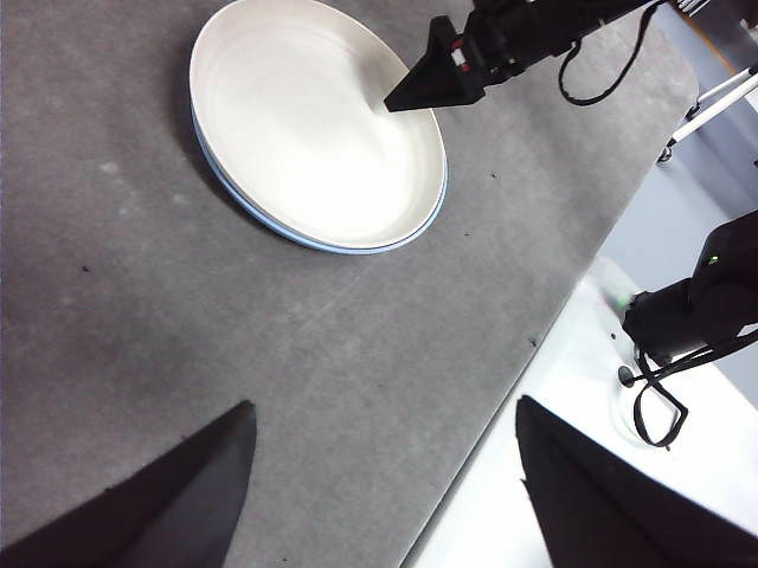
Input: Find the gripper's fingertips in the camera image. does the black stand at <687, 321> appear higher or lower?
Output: Higher.
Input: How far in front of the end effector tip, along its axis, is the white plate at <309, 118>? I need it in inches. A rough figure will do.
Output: Approx. 13 inches.
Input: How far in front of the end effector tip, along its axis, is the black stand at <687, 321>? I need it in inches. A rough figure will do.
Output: Approx. 12 inches.
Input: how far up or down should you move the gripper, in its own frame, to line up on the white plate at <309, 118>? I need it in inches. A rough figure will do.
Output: Up: 2 inches.
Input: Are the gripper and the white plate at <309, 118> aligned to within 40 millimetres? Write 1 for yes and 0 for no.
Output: 0
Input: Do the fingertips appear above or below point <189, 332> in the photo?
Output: Below.
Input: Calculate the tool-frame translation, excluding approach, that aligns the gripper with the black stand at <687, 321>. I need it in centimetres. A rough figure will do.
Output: Right: 24 centimetres, down: 11 centimetres.
